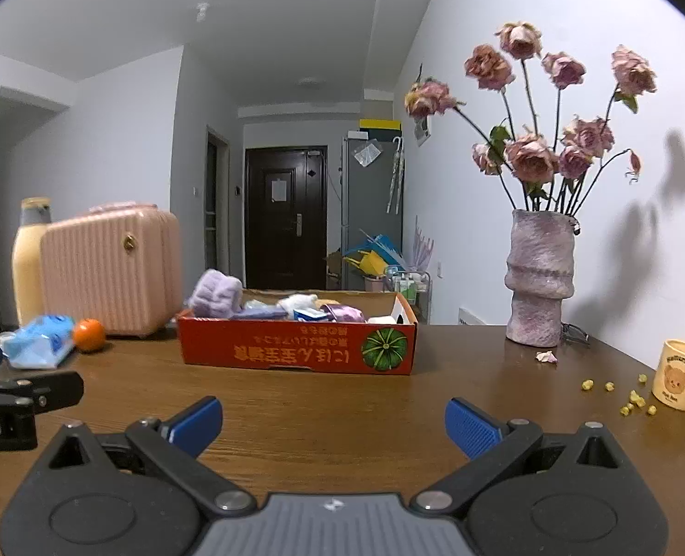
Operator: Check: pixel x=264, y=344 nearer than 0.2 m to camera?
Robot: No
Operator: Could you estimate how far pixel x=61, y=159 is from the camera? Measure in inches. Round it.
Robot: 94 in
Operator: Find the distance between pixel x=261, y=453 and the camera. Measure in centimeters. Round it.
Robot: 26 cm
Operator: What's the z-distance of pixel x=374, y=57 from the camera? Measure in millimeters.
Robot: 2715 mm
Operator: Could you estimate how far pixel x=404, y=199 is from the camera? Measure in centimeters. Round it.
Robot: 295 cm
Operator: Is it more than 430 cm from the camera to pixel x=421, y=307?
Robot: No
